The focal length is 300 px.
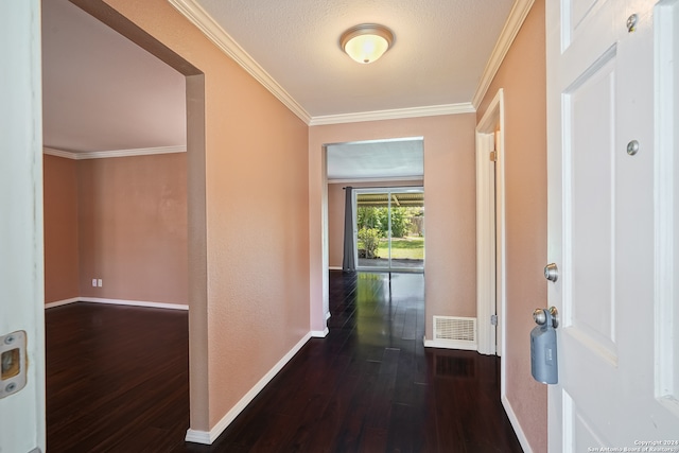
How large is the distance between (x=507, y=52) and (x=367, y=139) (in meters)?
1.48

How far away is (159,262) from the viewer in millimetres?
4383

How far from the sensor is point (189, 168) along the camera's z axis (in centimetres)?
169

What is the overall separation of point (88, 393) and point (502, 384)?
2.96 meters

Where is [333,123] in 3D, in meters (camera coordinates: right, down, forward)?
(-0.06, -1.09, 3.16)

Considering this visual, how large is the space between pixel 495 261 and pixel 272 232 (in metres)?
1.99

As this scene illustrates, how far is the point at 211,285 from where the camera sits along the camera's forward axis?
1.72 meters

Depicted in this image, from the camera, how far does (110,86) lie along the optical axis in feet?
7.86

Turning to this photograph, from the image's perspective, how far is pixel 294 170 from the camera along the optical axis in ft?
9.53

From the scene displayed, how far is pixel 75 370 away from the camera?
2.54m

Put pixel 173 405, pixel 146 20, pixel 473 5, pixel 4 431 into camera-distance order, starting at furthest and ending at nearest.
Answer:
pixel 173 405 → pixel 473 5 → pixel 146 20 → pixel 4 431

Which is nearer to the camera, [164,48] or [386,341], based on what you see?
[164,48]

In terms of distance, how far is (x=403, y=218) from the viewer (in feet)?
25.0

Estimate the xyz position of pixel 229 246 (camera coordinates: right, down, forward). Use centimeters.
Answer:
(-70, 13, 189)

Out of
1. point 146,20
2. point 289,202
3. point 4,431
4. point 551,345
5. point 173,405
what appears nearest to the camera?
point 4,431

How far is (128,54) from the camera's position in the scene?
1.94 metres

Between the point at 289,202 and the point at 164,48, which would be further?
the point at 289,202

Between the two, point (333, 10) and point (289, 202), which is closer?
point (333, 10)

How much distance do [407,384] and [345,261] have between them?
5.36m

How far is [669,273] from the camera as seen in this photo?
0.49 m

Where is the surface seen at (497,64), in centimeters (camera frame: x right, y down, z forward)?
(104, -107, 196)

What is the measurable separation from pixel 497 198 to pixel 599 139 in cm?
209

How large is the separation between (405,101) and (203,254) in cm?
216
